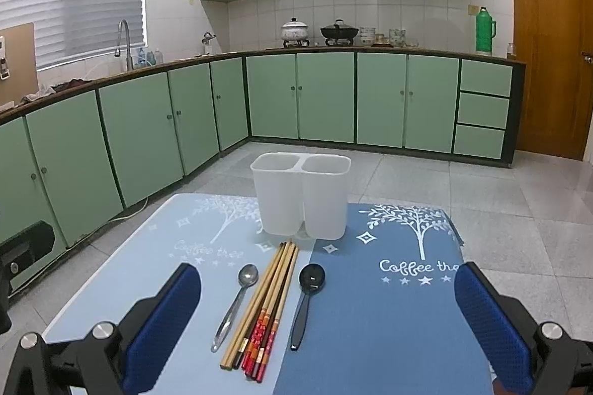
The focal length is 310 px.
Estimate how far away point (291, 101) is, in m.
2.367
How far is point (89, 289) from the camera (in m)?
0.357
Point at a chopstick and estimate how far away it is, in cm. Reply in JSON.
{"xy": [264, 354], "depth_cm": 29.5}
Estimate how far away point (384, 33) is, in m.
2.134
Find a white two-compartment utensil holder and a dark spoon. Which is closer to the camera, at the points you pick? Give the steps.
White two-compartment utensil holder: pixel (297, 186), depth ≈ 46.5 cm
Dark spoon: pixel (311, 277), depth ≈ 40.3 cm
Compare the depths: 40.3 < 46.5
Closer to the camera: dark spoon
